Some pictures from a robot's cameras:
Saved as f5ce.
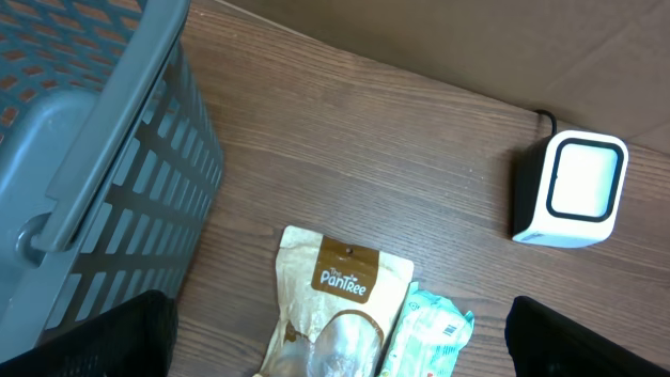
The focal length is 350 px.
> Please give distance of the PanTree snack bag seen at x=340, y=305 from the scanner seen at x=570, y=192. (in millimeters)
around 268 mm
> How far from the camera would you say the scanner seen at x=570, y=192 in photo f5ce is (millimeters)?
around 358 mm
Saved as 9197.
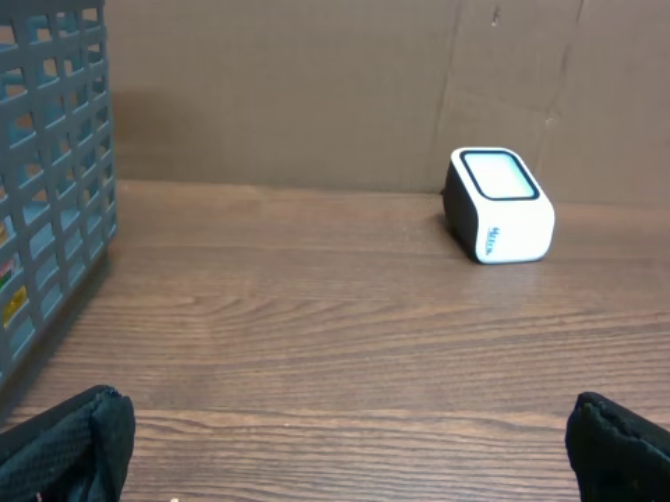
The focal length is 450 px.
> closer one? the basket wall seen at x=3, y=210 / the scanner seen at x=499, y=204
the basket wall
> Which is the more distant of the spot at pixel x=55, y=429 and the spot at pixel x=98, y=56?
the spot at pixel x=98, y=56
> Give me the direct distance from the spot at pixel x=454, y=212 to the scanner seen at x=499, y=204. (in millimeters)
around 66 mm
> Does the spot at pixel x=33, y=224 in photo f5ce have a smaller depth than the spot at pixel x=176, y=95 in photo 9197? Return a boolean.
true
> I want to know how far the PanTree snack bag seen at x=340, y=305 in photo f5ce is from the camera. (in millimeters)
around 360 mm
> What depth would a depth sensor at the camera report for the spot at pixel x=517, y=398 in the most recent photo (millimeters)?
around 319 mm
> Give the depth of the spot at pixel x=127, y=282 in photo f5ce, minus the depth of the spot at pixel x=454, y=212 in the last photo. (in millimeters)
-278 mm
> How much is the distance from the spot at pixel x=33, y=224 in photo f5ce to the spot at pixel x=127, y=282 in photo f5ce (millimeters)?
around 237 mm
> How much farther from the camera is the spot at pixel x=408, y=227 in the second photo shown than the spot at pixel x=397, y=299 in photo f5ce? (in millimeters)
155 mm
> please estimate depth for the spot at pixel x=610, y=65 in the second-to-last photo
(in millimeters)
around 354 mm
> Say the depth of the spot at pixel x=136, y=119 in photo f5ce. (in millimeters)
around 160 mm
